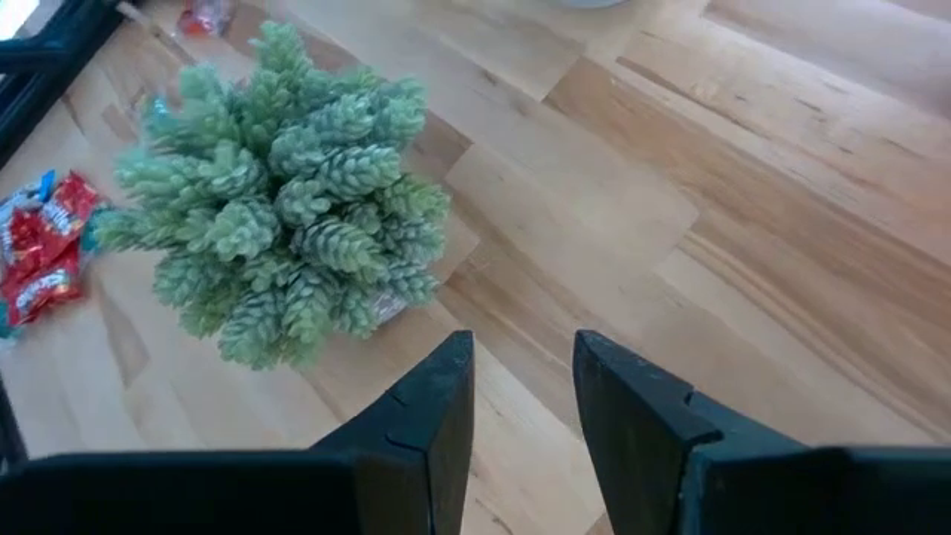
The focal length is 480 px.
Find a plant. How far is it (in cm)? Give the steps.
Pixel: (294, 225)
Edges: (147, 143), (425, 267)
Apparent span = sqrt((425 - 147)**2 + (267 - 143)**2) = 304 px
Actual span ~ 12.6 cm
Depth = focal length * actual span / apparent span = 480 * 12.6 / 304 = 19.9 cm
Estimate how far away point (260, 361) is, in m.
0.21
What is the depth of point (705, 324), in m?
0.23
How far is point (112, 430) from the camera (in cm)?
35.2
